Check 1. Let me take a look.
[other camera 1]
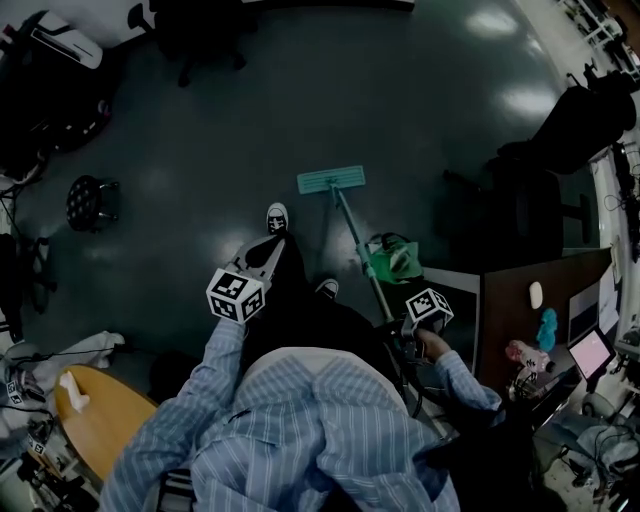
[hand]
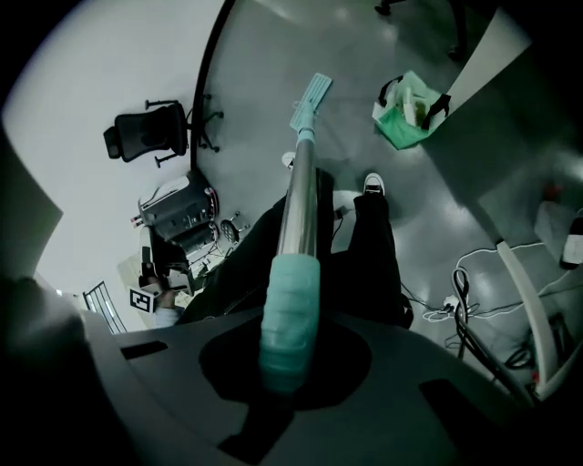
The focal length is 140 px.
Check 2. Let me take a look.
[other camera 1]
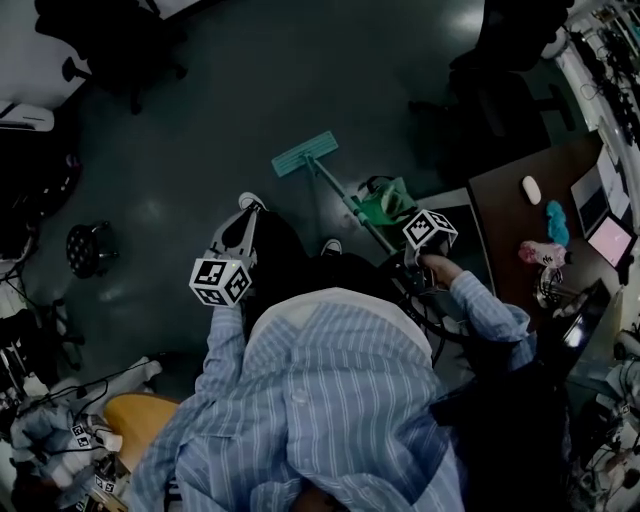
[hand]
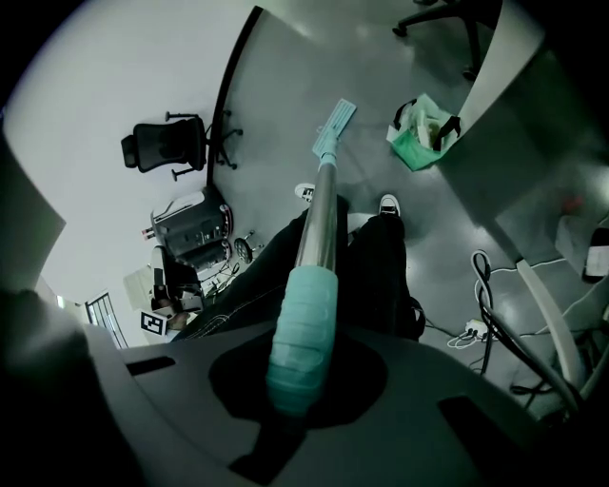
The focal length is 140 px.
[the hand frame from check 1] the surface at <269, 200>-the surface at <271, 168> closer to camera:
surface at <271, 168>
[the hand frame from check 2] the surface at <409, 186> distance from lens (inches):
22.8
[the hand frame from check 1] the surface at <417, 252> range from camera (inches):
24.6
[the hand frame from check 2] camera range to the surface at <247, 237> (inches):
70.4
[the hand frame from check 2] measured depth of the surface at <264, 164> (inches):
44.8
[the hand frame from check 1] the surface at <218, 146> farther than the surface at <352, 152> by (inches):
25.7
